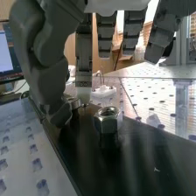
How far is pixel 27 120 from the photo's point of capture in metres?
0.19

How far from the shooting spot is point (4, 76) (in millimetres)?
814

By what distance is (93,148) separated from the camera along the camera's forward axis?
0.09 meters

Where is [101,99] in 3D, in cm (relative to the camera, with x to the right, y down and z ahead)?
(0.3, 0.2, 21.0)

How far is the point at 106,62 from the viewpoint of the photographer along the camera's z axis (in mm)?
3293

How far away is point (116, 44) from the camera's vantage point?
11.269 feet

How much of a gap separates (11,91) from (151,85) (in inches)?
43.77

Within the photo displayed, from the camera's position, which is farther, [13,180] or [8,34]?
[8,34]

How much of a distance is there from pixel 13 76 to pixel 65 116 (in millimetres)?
937

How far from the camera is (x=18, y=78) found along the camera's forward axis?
847 millimetres

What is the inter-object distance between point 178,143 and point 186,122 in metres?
0.04

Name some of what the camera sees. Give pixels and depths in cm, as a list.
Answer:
- shiny hex nut [107,120]: 8.0 cm
- bearing [74,102]: 13.6 cm
- black plate [144,153]: 7.5 cm

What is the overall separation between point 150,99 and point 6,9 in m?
2.70

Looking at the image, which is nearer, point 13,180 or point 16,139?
point 13,180

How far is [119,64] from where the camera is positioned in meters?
3.25

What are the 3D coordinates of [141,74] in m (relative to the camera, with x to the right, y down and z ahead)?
(0.123, -0.050, 0.351)

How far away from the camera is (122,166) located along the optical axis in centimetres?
7.0
